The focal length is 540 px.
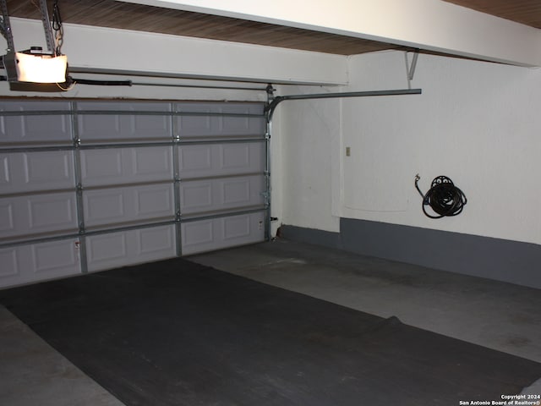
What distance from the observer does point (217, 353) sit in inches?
164

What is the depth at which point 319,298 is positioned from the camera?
5516mm

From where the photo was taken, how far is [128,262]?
6957 millimetres

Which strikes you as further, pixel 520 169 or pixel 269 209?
pixel 269 209

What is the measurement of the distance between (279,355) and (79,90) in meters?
4.08

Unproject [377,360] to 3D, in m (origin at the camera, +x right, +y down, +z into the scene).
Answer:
(0.79, 1.17, 3.97)

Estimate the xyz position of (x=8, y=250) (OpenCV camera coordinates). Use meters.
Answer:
(-2.93, 0.53, 5.98)

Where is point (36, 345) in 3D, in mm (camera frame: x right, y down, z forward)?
(-1926, 1174, 4410)

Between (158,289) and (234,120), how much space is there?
301 centimetres

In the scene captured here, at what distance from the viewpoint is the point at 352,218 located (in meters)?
7.55

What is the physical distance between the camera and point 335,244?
25.6 feet

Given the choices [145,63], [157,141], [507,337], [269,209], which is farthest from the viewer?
[269,209]

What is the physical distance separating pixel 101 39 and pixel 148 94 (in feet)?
5.90

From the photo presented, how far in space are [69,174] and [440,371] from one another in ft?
15.4

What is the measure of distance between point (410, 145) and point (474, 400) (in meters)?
3.97

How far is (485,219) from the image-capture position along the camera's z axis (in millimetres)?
6129

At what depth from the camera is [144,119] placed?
695 centimetres

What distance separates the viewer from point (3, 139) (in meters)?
5.88

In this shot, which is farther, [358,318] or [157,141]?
[157,141]

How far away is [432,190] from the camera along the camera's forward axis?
6477 mm

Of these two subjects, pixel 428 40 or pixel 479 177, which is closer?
pixel 428 40

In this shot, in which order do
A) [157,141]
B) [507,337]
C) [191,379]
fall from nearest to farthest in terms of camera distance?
[191,379] < [507,337] < [157,141]

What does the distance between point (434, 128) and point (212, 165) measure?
3.10m
